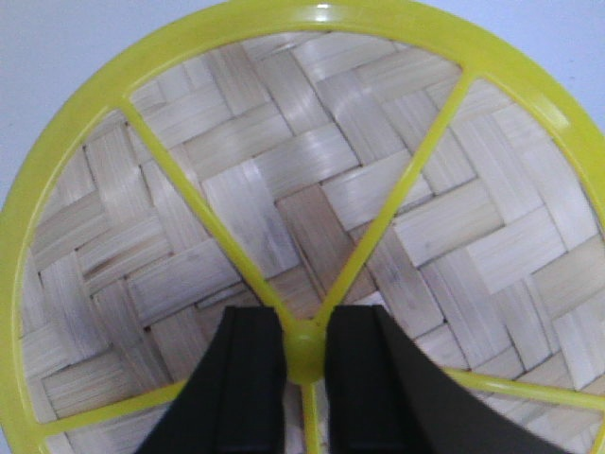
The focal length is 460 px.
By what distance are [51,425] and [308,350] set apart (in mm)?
75

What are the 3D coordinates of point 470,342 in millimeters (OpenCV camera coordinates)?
(47, 35, 129)

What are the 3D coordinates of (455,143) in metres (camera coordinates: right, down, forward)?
(0.046, -0.022, 0.140)

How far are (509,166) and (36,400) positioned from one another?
0.498 feet

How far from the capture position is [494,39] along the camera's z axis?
14.8 cm

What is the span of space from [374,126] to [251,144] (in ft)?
0.122

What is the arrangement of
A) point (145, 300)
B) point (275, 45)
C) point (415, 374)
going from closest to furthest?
point (415, 374), point (145, 300), point (275, 45)

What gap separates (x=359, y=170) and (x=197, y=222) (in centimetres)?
4.9

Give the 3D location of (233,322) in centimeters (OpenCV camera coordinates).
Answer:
(-1.5, 2.3, 10.3)

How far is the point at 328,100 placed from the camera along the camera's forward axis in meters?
0.142

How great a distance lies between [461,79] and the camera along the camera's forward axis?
146 mm

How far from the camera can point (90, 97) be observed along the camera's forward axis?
0.145 metres

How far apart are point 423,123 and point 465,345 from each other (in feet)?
0.213

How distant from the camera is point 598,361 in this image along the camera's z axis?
5.19 inches

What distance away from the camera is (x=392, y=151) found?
0.137 meters

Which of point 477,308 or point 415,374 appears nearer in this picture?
point 415,374

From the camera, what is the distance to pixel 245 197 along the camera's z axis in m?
0.133

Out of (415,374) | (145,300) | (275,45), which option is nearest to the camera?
(415,374)

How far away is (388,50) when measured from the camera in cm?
15.0

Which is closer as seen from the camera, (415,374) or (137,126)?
(415,374)

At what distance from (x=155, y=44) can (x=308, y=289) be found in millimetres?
90

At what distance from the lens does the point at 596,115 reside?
337 mm
